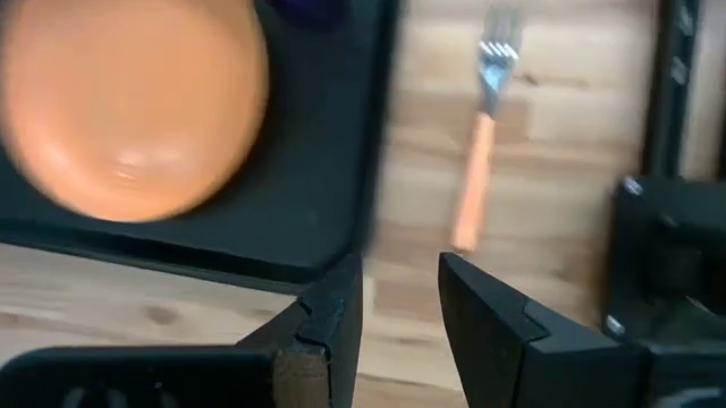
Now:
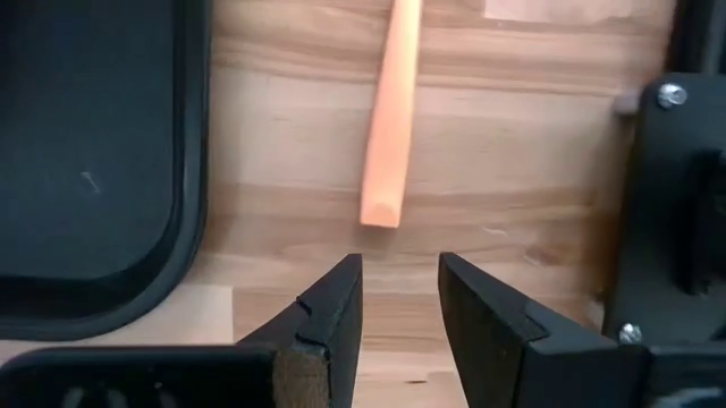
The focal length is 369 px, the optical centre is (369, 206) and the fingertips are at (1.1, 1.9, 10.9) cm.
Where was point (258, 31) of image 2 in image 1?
[399, 142]
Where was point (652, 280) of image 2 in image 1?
[627, 294]
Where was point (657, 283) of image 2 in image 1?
[631, 297]
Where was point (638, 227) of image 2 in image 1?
[619, 262]
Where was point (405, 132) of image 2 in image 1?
[478, 197]
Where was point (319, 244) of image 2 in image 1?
[427, 258]
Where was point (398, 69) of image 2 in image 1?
[476, 163]
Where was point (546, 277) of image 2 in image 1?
[562, 289]
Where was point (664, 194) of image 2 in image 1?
[631, 243]
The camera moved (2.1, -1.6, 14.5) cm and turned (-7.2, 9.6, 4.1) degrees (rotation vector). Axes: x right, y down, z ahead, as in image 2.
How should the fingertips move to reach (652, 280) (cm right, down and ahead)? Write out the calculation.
Match in image 1: (627, 294)
Lens distortion: small
Corrected for the turn = (627, 294) rotated by (7.2, -9.6, -4.1) degrees = (544, 226)
Disparity in x = 544 - 652 = -108 px
Pixels from centre = 544 - 369 = 175 px
Depth = (focal length * move right - pixels from centre * move ahead) / disparity = (369 * 2.1 - 175 * 14.5) / (-108) = (774.9 - 2537.5) / (-108) = -1762.6 / (-108) = 16.3 cm
Right of the camera ~ 12.7 cm
Down from the camera ~ 3.3 cm
Offset = (right, down, depth) - fingertips = (12.7, 3.3, 16.3) - (1.1, 1.9, 10.9) = (11.6, 1.4, 5.4) cm
Between the fingers? no
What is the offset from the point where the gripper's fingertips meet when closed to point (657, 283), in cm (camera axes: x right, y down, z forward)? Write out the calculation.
Match in image 1: (631, 297)
Lens distortion: small
Corrected for the turn = (631, 297) rotated by (7.2, -9.6, -4.1) degrees = (547, 228)
Disparity in x = 547 - 657 = -110 px
Pixels from centre = 547 - 369 = 178 px
Depth = (focal length * move right - pixels from centre * move ahead) / disparity = (369 * 2.1 - 178 * 14.5) / (-110) = (774.9 - 2581) / (-110) = -1806.1 / (-110) = 16.4 cm
Right of the camera ~ 13.0 cm
Down from the camera ~ 3.5 cm
Offset = (right, down, depth) - fingertips = (13.0, 3.5, 16.4) - (1.1, 1.9, 10.9) = (11.9, 1.6, 5.5) cm
Between the fingers? no
